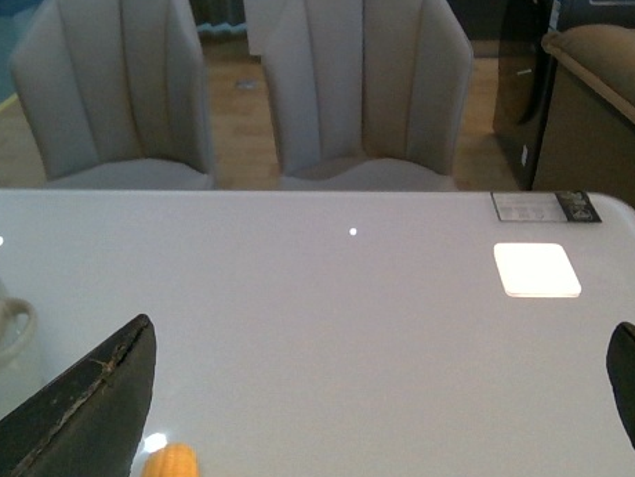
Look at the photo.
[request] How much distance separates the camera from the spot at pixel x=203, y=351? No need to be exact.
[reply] About 57 centimeters.
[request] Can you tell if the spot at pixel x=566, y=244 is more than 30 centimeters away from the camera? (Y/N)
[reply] Y.
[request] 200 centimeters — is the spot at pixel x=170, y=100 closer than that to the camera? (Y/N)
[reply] Y.
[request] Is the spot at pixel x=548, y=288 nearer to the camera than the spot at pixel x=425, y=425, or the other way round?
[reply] The spot at pixel x=425, y=425.
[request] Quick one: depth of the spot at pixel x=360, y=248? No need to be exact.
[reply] About 71 centimeters.
